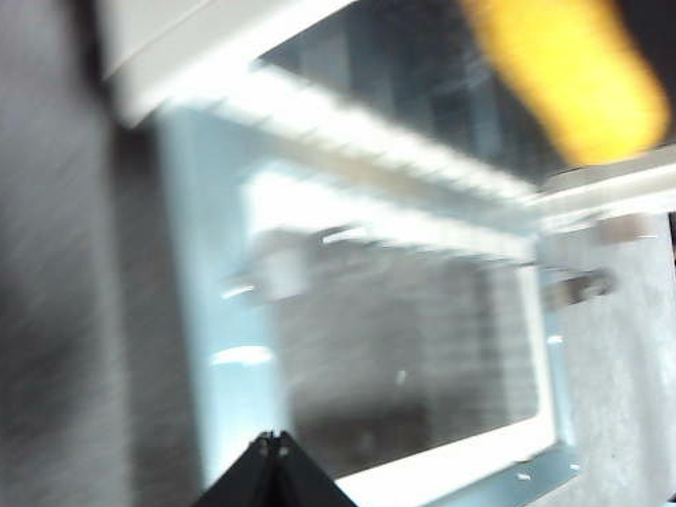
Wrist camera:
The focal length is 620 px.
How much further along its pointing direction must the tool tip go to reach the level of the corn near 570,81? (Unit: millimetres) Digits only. 174
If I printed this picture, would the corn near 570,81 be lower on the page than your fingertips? no
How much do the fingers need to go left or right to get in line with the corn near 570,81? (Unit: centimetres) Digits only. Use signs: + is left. -12.3
